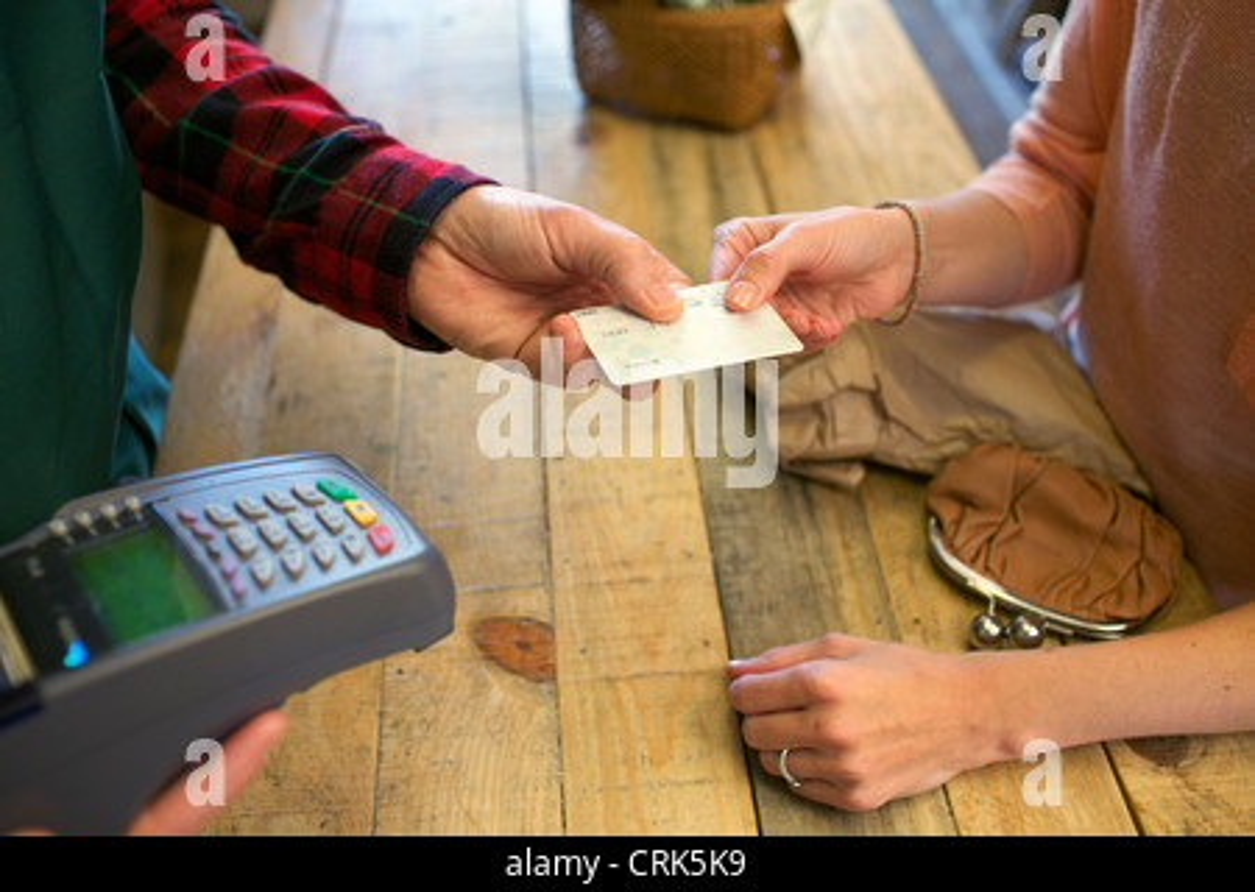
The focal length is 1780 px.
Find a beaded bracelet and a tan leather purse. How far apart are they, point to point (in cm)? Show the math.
Beaded bracelet: pixel (918, 266), depth ≈ 79.7 cm
Tan leather purse: pixel (1050, 547), depth ≈ 76.9 cm
Gap in the image plane ≈ 13.5 cm
Depth gap = 79.7 - 76.9 = 2.8 cm
Straight-line distance = √(gap in the image plane² + depth gap²) = √(13.5² + 2.8²) = 13.8 cm
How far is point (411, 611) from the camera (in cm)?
63.5
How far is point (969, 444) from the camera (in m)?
0.805
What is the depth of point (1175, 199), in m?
0.739
